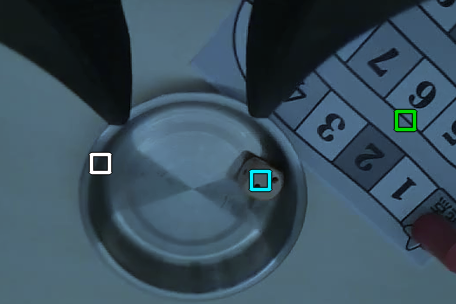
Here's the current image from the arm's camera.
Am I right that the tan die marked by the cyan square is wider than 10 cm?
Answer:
no
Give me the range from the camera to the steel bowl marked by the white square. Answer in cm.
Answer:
34.5
